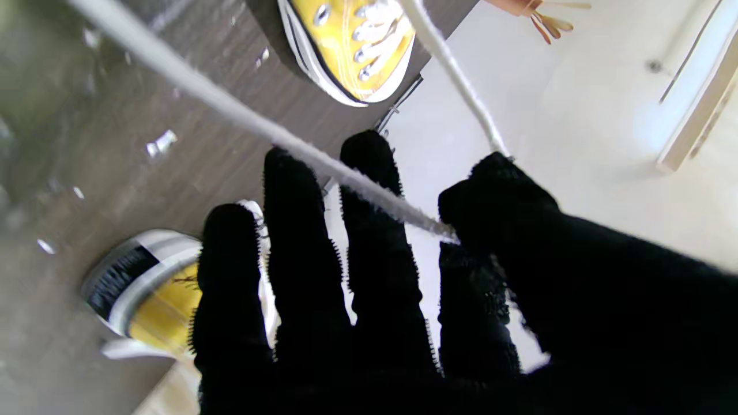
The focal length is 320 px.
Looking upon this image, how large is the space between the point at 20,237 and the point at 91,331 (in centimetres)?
13.6

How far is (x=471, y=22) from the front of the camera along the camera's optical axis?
0.45 meters

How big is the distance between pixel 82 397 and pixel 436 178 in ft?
1.49

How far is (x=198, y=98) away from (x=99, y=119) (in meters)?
0.04

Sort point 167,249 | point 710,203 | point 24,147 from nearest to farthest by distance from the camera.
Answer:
point 24,147 → point 167,249 → point 710,203

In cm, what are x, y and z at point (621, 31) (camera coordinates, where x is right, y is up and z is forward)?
(34.6, 24.6, 42.1)

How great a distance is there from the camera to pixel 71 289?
171 mm

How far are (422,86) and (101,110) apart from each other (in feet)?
1.37

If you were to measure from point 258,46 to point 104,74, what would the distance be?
7.6cm

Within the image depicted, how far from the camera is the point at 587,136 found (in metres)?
0.42

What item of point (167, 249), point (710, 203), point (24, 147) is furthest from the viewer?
point (710, 203)

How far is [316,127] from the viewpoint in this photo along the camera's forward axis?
0.31 meters

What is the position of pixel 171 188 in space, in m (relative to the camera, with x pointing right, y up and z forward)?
(-0.115, 0.014, 0.186)

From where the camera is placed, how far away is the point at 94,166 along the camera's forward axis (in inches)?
5.14

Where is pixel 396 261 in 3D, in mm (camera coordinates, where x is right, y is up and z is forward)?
(10, -17, 106)

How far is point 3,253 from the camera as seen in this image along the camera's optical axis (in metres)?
0.12

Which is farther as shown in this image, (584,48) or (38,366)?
(584,48)

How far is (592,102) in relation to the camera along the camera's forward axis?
1.374 ft

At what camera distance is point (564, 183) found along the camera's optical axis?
1.357 ft

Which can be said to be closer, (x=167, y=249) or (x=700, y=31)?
(x=167, y=249)

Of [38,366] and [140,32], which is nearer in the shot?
[140,32]

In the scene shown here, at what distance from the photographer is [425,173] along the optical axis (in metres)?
0.45
